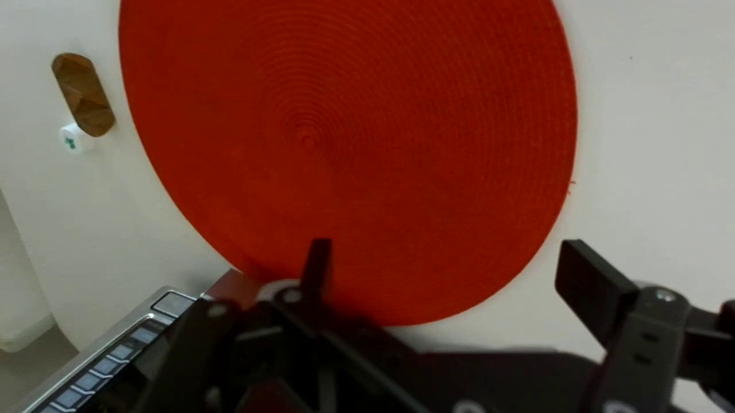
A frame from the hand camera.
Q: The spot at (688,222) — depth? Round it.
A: 0.26 m.
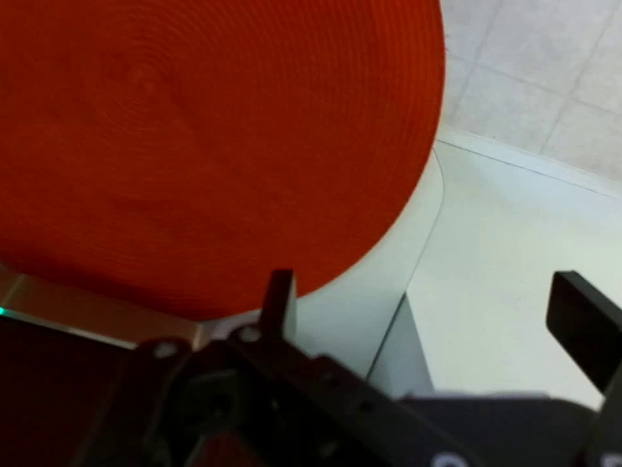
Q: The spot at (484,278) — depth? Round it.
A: 0.54 m.
